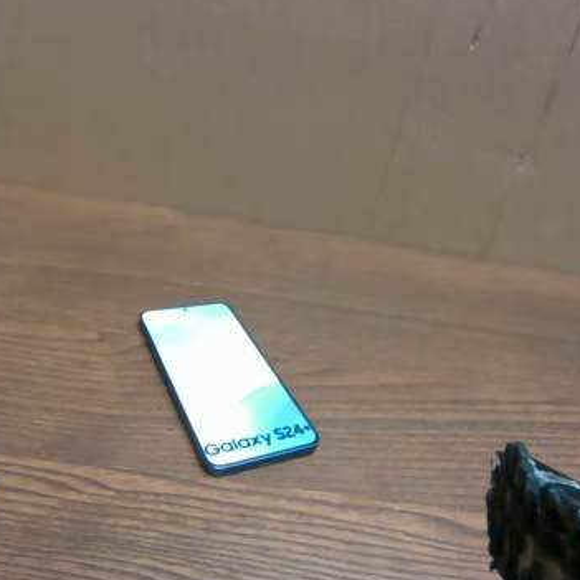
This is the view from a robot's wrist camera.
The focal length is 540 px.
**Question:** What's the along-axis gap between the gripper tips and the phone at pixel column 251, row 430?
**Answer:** 7.3 in.

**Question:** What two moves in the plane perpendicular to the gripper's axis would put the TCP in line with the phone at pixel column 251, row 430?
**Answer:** Right 0.2 in, then down 5.9 in.

